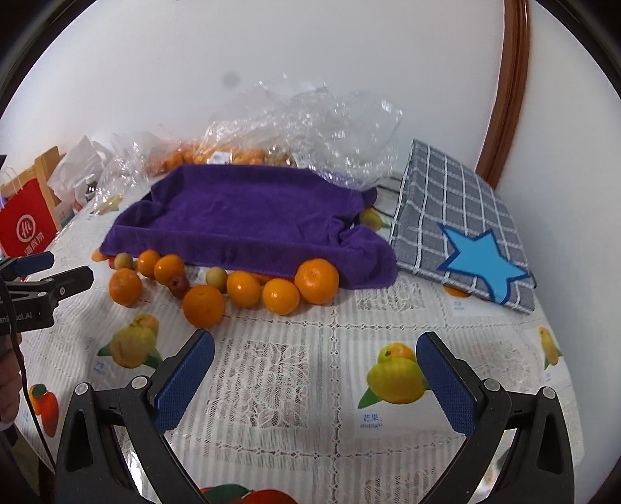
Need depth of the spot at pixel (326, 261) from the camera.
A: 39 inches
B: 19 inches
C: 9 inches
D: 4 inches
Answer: C
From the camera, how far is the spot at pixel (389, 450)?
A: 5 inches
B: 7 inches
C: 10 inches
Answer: A
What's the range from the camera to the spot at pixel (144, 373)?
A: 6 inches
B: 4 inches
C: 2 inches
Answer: A
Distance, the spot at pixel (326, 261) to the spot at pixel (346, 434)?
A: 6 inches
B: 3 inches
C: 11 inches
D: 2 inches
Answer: A
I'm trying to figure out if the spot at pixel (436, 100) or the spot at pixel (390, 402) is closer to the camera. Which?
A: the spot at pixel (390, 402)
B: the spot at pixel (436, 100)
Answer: A
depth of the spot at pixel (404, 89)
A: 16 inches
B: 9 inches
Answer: A
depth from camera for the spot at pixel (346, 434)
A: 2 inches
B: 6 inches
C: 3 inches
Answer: B
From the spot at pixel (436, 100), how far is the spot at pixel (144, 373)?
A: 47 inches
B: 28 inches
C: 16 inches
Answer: B
